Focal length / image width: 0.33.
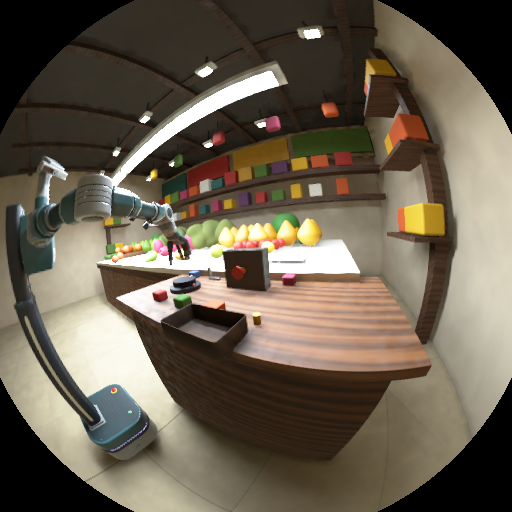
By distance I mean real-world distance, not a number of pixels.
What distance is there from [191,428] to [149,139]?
2062mm

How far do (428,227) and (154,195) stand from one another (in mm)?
6151

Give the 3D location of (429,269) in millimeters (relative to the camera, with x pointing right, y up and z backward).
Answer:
(1348, -105, -832)

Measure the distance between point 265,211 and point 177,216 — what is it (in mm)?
2427

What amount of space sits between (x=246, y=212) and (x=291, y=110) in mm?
2446

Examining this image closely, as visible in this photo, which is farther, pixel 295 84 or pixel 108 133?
pixel 108 133

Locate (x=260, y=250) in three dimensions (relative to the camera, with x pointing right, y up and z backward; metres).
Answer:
(0.016, 0.020, -0.615)

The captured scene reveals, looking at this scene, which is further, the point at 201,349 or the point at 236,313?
the point at 236,313

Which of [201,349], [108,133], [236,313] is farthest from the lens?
[108,133]

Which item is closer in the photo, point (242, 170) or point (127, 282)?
point (127, 282)

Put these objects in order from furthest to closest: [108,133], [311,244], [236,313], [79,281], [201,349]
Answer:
[79,281] > [108,133] > [311,244] > [236,313] > [201,349]

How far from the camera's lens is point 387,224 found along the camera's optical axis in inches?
93.69

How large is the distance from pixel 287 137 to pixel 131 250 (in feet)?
13.09

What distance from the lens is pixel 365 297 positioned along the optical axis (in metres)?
0.46

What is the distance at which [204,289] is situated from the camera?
71.5 cm

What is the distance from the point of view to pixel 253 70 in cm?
51.7

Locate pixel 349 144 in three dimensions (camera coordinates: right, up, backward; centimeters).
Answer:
(176.9, 210.9, -240.8)

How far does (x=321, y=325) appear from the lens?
1.186 ft

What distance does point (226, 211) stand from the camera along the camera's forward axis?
3529 mm

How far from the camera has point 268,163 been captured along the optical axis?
318.6 cm

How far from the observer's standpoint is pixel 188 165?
4.07 m

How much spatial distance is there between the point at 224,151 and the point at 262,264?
428.1 centimetres

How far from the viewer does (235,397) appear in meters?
0.42
